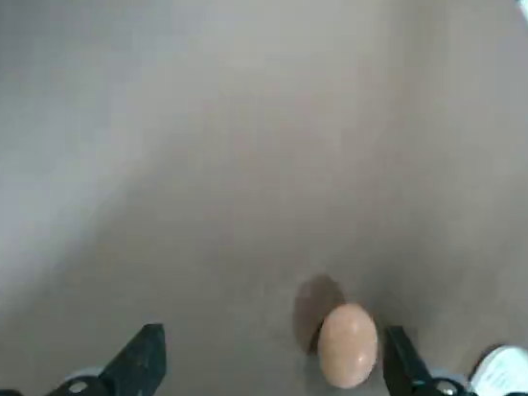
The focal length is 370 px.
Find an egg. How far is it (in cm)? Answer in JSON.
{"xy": [349, 337], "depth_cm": 24.6}
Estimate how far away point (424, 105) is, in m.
0.31
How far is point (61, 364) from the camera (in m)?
0.21
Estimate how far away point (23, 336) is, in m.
0.20
